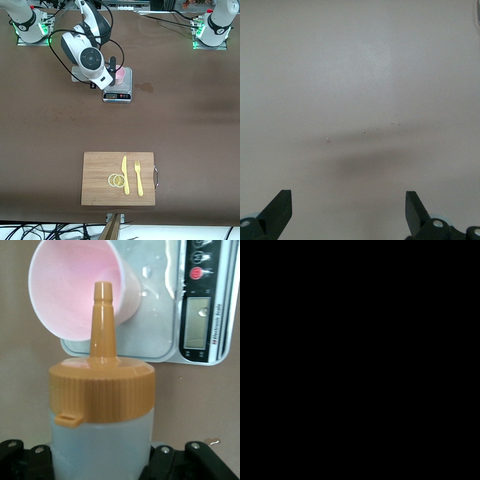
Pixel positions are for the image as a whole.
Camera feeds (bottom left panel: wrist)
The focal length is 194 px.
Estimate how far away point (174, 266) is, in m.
0.19
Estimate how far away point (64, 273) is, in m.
0.16
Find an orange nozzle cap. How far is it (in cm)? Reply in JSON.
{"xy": [103, 330], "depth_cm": 9.6}
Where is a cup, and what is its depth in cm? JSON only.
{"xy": [70, 292], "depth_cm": 16.5}
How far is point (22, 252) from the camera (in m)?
0.28
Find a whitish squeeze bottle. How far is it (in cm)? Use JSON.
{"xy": [103, 440], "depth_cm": 7.5}
